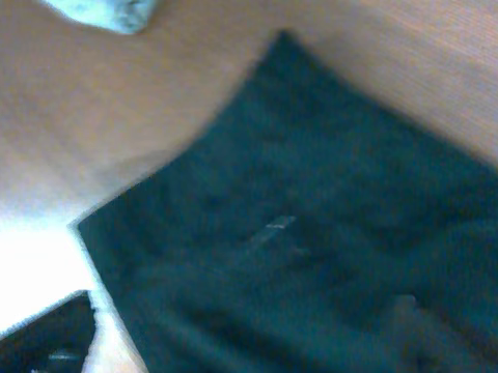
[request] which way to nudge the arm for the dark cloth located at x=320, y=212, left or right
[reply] right
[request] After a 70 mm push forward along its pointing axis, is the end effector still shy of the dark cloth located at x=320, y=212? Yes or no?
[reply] yes
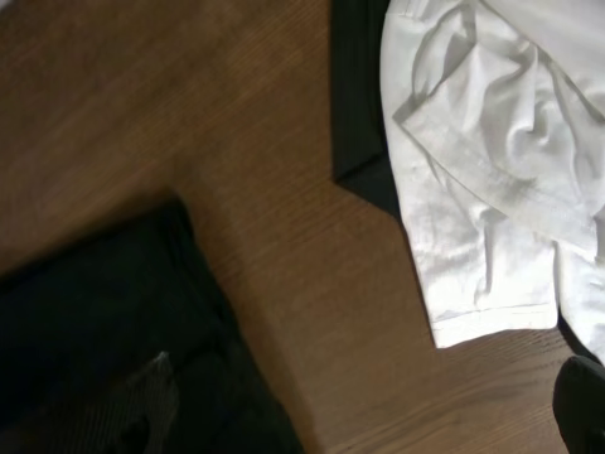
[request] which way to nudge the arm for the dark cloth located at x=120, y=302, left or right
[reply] left
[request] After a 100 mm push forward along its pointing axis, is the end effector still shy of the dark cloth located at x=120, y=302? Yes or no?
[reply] yes
